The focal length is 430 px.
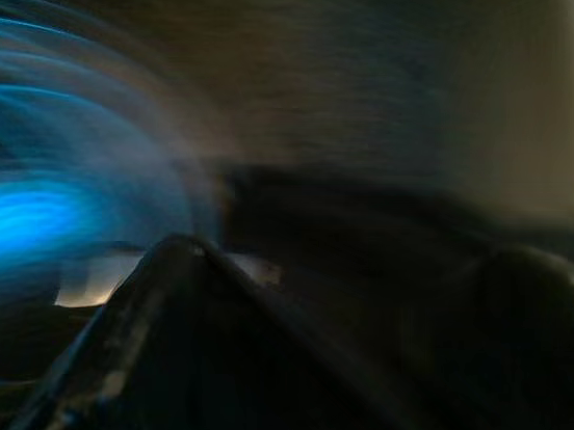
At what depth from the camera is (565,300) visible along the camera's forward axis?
0.07 metres

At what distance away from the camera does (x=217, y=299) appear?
88 millimetres

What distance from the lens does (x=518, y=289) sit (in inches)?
2.84

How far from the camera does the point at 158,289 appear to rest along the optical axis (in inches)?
2.68

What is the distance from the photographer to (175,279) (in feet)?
0.24

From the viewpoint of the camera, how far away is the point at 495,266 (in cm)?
7.8

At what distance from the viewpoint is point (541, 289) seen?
0.225 feet

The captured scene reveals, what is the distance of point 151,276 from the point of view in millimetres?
70
